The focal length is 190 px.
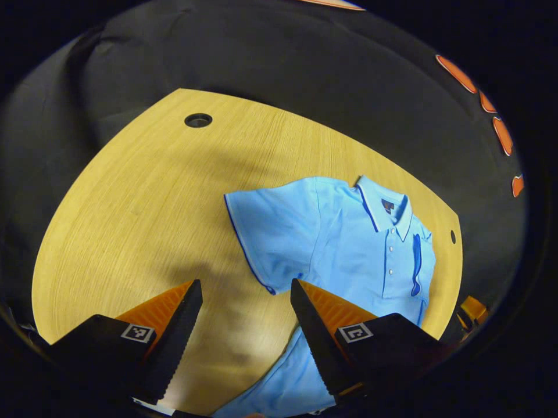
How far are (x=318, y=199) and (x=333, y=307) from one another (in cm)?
21.6

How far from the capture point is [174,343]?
6.1cm

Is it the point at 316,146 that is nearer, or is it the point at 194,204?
the point at 194,204

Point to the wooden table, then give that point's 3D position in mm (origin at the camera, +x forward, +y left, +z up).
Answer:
(136, 220), at (203, 197, -18)

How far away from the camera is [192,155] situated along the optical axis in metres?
0.28

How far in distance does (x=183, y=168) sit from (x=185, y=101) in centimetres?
24.6

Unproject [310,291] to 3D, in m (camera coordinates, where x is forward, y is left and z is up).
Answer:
(0.130, -0.027, -0.071)

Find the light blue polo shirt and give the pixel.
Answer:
[339, 244]

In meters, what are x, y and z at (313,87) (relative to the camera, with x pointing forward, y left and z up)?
(0.320, -0.090, 0.299)

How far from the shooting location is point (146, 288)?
0.562ft

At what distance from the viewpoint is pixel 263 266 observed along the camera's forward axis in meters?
0.23

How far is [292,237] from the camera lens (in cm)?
26.3

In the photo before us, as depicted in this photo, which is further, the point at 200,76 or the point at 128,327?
the point at 200,76

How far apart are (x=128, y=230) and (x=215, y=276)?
14.4 cm

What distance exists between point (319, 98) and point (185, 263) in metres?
0.45

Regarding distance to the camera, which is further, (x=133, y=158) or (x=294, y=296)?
(x=133, y=158)

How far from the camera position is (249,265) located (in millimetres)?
229

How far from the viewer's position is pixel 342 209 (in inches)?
11.99

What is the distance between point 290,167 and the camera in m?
0.32
